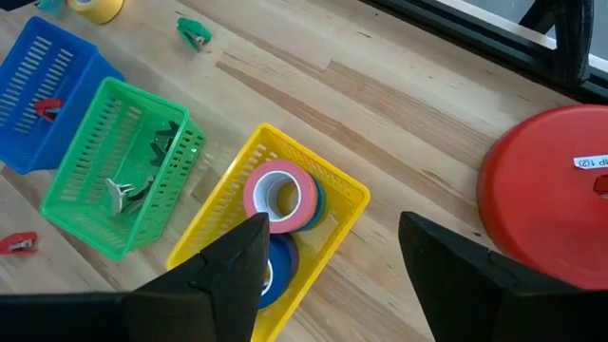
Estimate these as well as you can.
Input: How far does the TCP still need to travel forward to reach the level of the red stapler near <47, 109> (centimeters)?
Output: 28.0 cm
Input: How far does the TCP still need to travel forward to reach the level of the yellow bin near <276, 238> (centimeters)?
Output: 13.2 cm
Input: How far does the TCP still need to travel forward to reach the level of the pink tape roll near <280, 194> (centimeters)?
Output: 18.3 cm
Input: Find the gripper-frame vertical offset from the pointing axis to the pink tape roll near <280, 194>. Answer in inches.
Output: down by 2.9 in
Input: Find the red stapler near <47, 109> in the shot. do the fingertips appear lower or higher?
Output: lower
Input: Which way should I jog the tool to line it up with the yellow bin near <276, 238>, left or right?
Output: left
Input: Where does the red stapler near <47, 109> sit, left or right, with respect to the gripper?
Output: left
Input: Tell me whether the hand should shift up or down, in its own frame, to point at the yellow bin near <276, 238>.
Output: down
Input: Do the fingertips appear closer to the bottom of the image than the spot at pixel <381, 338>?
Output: no
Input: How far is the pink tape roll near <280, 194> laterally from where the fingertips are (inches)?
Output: left by 1.6 in
